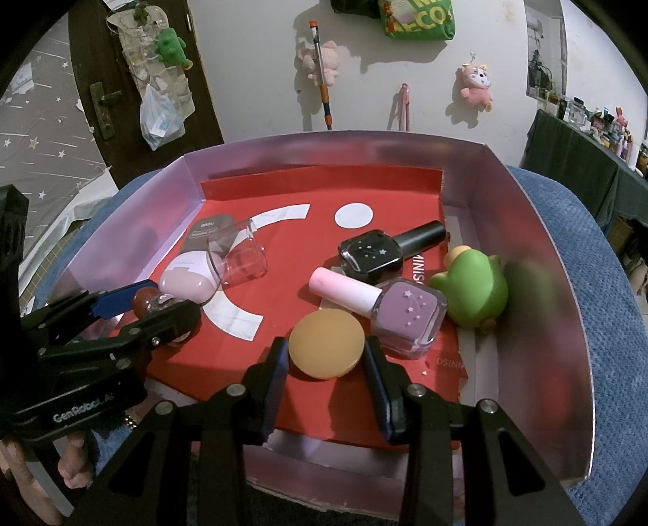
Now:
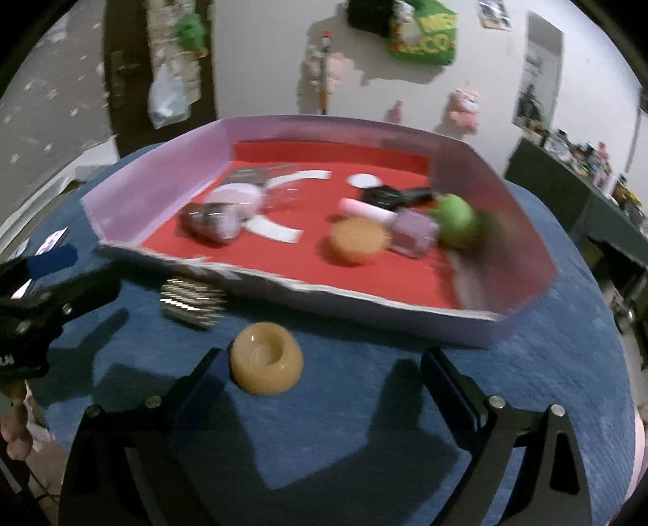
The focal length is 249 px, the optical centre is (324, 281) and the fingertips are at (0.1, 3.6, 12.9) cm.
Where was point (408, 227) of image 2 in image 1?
[394, 323]
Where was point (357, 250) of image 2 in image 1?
[318, 373]
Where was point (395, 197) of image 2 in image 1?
[382, 256]
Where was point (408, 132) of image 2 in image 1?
[408, 138]
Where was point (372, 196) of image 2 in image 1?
[352, 256]
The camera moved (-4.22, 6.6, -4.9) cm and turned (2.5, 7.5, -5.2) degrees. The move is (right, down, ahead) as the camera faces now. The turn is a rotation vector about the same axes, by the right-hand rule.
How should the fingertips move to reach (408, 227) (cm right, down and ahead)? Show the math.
In image 1: (394, 323)
Lens distortion: small
Without the rotation = (394, 323) rotated by (-2.5, -7.5, 5.2) degrees = (356, 338)
Shift in y = 338 - 227 = 111 px
Pixels from centre = 338 - 281 = 57 px
Depth = (focal length · move down - pixels from centre · move ahead) / shift = (249 · 6.6 - 57 · (-4.9)) / 111 = (1643.4 - (-279.3)) / 111 = 1922.7 / 111 = 17.3 cm
Right of the camera ≈ 6.1 cm
Down from the camera ≈ -3.9 cm
From the fingertips = (right, down, depth) - fingertips = (6.1, -3.9, 17.3) - (0.1, 3.6, 12.9) = (6.0, -7.5, 4.4) cm
If I closed now, would that point be between the fingertips? no
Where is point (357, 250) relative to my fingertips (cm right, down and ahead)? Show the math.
In image 1: (318, 373)
Lens distortion: small
Without the rotation = (318, 373) rotated by (-2.5, -7.5, 5.2) degrees = (276, 385)
Shift in y = 385 - 250 = 135 px
Pixels from centre = 385 - 281 = 104 px
Depth = (focal length · move down - pixels from centre · move ahead) / shift = (249 · 6.6 - 104 · (-4.9)) / 135 = (1643.4 - (-509.6)) / 135 = 2153 / 135 = 15.9 cm
Right of the camera = (x - centre x) · depth / focal length = (357 - 324) · 15.9 / 249 = 2.1 cm
Down from the camera = (y - centre y) · depth / focal length = (250 - 281) · 15.9 / 249 = -2.0 cm
From the fingertips = (right, down, depth) - fingertips = (2.1, -2.0, 15.9) - (0.1, 3.6, 12.9) = (2.0, -5.6, 3.0) cm
If I closed now, would that point be between the fingertips? no
